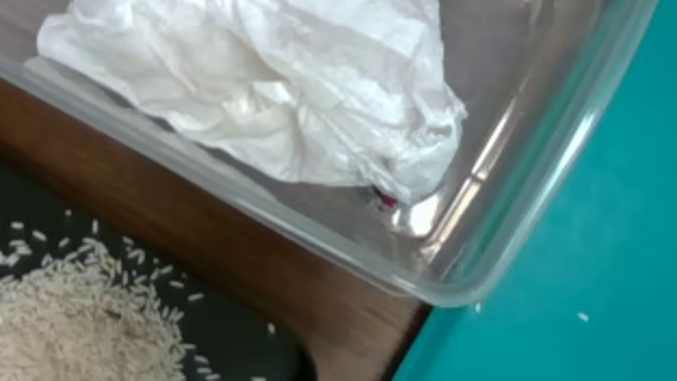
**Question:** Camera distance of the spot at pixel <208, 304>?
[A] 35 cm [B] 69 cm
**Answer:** [A] 35 cm

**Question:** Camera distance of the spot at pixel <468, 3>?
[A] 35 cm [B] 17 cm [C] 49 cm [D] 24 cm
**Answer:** [A] 35 cm

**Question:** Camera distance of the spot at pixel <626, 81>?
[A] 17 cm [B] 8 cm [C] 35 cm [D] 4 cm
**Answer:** [C] 35 cm

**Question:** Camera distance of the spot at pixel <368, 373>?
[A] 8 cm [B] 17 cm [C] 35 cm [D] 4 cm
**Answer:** [C] 35 cm

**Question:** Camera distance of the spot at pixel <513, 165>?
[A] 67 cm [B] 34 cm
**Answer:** [B] 34 cm

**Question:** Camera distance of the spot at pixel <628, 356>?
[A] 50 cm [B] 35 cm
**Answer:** [B] 35 cm

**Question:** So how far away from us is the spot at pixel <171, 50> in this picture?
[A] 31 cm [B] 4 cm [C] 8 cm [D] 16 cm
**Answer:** [A] 31 cm

